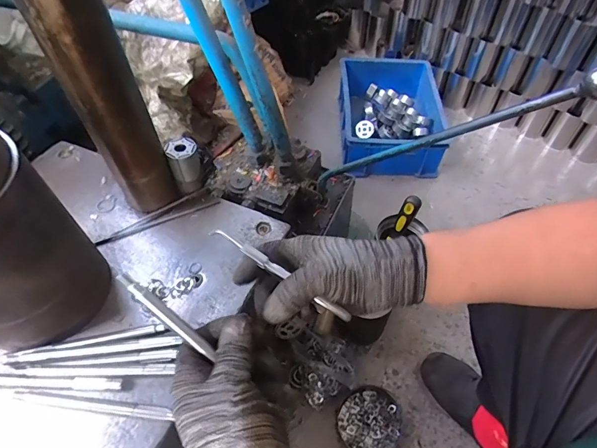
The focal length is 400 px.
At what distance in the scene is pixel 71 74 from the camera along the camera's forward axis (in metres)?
0.383

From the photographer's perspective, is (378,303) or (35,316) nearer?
(378,303)

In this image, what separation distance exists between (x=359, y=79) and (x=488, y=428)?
1104 millimetres

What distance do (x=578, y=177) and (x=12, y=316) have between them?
1383mm

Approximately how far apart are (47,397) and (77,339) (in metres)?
0.056

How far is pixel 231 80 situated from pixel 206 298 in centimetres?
31.1

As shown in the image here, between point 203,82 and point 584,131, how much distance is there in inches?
43.48

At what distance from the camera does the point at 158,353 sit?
1.366 ft

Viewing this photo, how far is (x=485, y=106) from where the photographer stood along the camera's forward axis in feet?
4.218

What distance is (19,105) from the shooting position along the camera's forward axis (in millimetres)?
726

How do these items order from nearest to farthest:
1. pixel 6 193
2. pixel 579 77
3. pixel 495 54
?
1. pixel 6 193
2. pixel 579 77
3. pixel 495 54

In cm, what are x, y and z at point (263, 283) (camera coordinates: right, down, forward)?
(-3.3, 5.9, 40.0)

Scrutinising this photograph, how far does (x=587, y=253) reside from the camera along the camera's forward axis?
12.82 inches

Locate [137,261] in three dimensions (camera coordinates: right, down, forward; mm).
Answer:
(-189, 44, 494)

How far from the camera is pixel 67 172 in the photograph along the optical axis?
1.922 feet

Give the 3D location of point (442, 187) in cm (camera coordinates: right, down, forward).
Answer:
(42.3, -10.6, 113.3)

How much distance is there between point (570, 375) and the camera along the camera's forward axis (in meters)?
0.414

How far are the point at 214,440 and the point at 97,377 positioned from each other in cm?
19.0

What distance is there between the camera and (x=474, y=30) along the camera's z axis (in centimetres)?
133.5

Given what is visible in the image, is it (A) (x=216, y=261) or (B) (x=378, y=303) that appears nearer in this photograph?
(B) (x=378, y=303)

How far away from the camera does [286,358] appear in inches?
31.88

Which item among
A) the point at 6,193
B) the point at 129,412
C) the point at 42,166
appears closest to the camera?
the point at 6,193

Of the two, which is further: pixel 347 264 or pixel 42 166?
pixel 42 166
